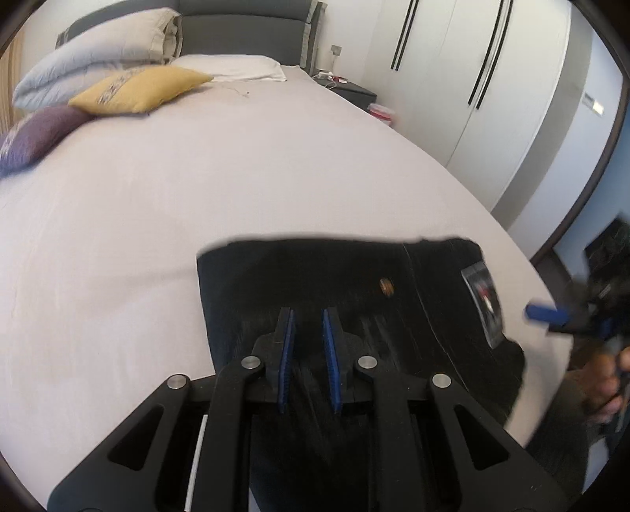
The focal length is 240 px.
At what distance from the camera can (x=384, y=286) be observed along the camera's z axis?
8.79 inches

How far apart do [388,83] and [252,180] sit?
1.77 meters

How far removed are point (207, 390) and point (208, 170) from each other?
0.33 m

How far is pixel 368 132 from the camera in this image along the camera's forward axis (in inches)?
23.65

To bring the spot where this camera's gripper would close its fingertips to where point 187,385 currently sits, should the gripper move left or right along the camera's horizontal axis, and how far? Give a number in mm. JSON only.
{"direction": "left", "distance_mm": 42}

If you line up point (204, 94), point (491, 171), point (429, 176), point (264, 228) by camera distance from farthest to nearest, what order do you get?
point (491, 171), point (204, 94), point (429, 176), point (264, 228)

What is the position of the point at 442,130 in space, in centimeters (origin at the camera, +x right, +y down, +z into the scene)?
(81.8, -76.3, 117.6)

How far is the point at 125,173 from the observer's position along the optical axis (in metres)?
0.29

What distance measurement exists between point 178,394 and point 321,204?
0.947ft

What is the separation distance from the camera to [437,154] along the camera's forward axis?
127.2cm

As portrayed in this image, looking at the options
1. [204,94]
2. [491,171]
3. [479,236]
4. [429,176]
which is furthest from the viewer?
[491,171]

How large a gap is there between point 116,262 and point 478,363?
37.8cm

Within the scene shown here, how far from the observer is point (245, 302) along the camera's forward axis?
179 millimetres

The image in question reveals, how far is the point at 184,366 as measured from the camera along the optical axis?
156 millimetres

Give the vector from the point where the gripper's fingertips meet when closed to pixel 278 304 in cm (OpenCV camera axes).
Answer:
(-2.3, 0.2, 5.5)

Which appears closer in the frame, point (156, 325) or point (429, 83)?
point (156, 325)

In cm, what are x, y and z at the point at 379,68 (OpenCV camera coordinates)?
(56.9, -149.2, 145.3)

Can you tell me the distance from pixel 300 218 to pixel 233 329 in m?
0.17

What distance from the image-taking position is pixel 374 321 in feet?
0.65

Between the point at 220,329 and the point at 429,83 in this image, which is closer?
the point at 220,329

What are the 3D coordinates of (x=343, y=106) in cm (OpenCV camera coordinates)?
(13.2, -55.9, 78.4)

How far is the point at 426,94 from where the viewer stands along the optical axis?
118.1cm

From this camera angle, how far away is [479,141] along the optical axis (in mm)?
967

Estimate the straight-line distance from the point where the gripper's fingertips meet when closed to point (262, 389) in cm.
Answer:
6.2

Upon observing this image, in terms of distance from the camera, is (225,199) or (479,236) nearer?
(225,199)

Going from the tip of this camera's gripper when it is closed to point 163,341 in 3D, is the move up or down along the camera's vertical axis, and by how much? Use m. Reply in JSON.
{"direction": "down", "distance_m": 0.035}

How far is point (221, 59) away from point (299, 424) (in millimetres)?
1518
